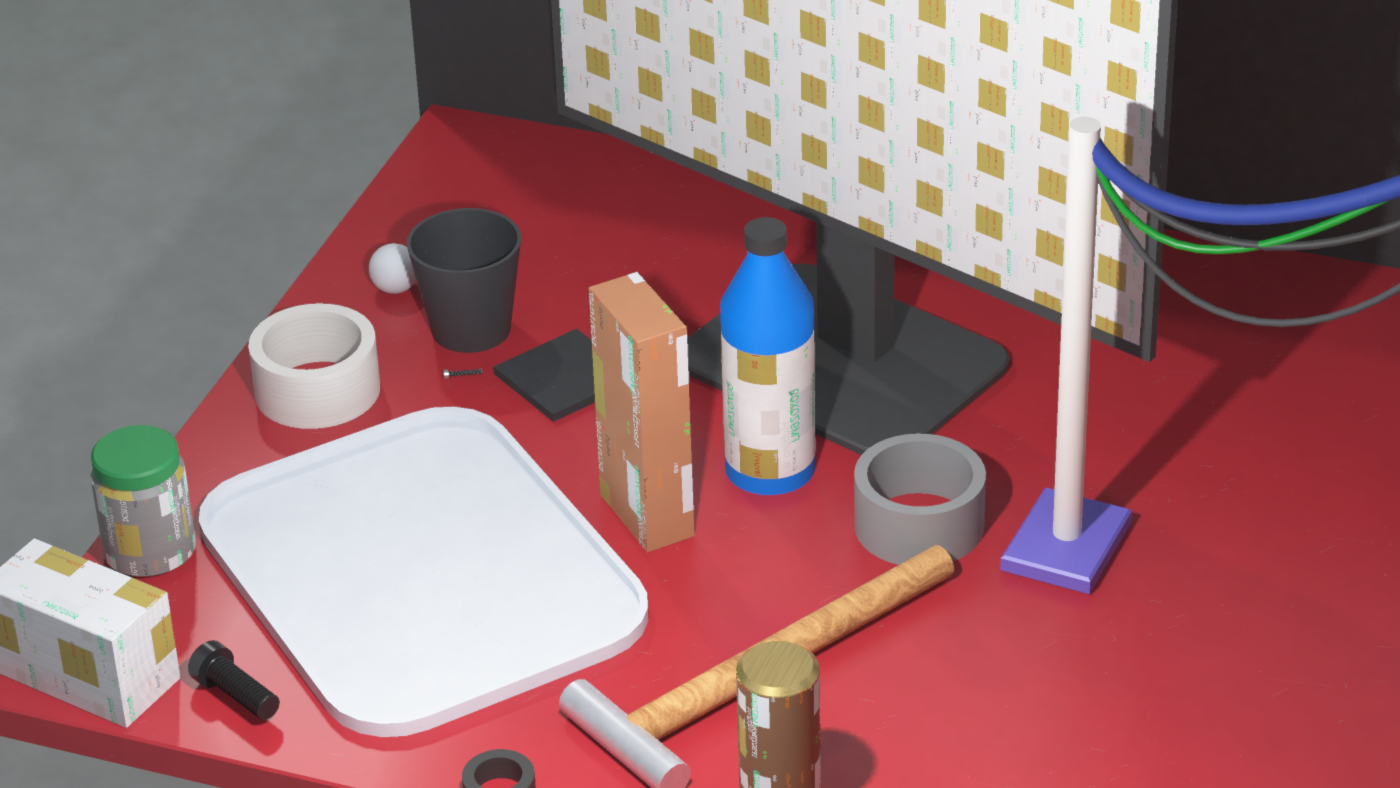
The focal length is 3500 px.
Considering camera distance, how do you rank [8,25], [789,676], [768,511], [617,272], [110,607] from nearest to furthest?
[789,676] < [110,607] < [768,511] < [617,272] < [8,25]

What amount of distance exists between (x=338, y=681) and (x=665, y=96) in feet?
1.789

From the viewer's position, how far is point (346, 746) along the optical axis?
237.0 cm

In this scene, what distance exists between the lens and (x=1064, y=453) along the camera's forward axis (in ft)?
8.053

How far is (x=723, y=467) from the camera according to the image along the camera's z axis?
260.4cm

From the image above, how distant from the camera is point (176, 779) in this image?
341.8 centimetres

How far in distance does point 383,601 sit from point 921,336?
1.623 feet

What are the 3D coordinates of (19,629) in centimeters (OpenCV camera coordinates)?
(-46.5, 16.1, 239.5)

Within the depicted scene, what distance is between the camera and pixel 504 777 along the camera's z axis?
7.675 feet

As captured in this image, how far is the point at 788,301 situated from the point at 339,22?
2.187 meters

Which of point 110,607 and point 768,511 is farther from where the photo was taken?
point 768,511

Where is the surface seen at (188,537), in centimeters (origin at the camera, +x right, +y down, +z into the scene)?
(-36.8, 10.3, 251.9)

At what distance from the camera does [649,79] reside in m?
2.678

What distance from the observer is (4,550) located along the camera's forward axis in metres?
3.709

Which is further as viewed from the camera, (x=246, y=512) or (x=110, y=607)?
(x=246, y=512)

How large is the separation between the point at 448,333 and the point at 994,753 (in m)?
0.612

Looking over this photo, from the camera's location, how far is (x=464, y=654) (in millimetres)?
2438
